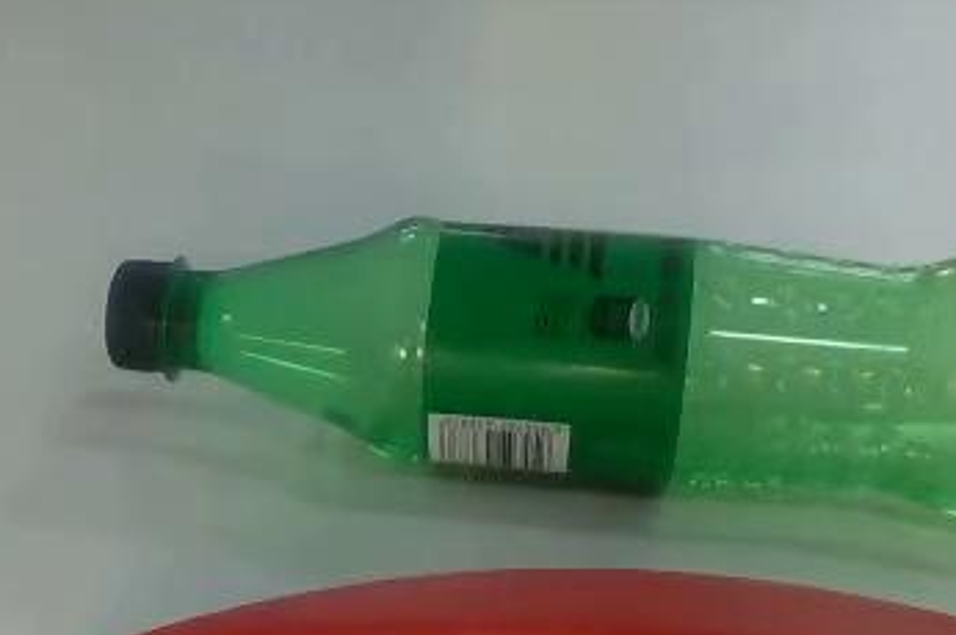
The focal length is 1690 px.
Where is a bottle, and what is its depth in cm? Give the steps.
Location: (576, 357)
Endpoints: (610, 487), (627, 236)
Apparent size = sqrt((627 - 610)**2 + (487 - 236)**2) = 252 px
Real size ~ 5.9 cm
Distance = focal length * real size / apparent size = 1690 * 5.9 / 252 = 39.6 cm
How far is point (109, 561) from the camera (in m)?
0.393
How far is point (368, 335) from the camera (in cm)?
39.7
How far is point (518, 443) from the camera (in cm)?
39.6
